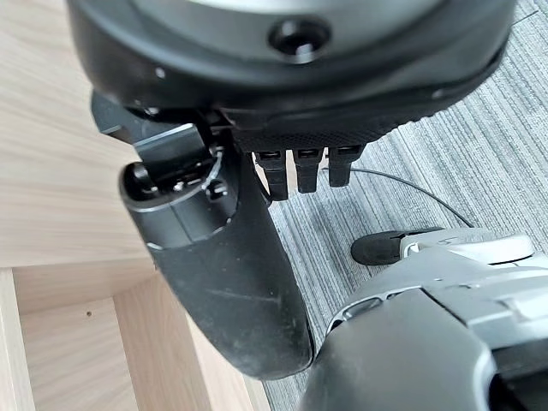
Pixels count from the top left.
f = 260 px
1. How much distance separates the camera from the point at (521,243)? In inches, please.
8.6 inches
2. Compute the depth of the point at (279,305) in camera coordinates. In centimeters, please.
8.1 centimeters
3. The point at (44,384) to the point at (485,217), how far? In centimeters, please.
93.3 centimeters
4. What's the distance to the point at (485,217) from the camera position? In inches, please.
20.1 inches
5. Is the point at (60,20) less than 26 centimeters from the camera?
Yes
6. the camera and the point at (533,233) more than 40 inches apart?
No
